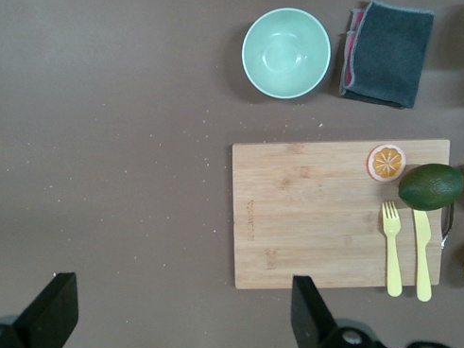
Question: Were the photo reflected across its horizontal midline, where would the avocado end up, right or left?
A. left B. right
Answer: B. right

Question: Is the avocado's pixel x-coordinate less than half the image width?
A. no B. yes
Answer: A. no

